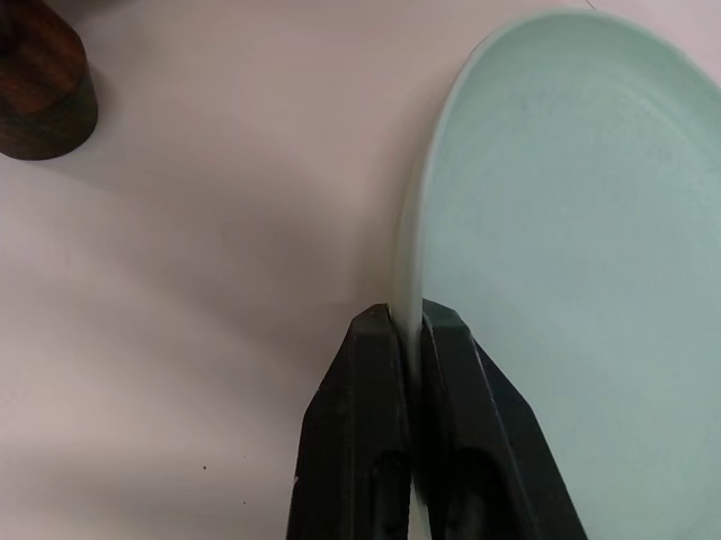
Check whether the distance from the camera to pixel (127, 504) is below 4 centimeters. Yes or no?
no
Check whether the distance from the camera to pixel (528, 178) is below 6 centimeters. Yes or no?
no
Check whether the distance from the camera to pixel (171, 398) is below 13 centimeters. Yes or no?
yes
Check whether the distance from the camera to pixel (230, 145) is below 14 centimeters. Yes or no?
yes
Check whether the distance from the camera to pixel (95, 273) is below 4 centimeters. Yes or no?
no
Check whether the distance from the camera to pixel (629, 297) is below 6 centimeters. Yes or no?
no
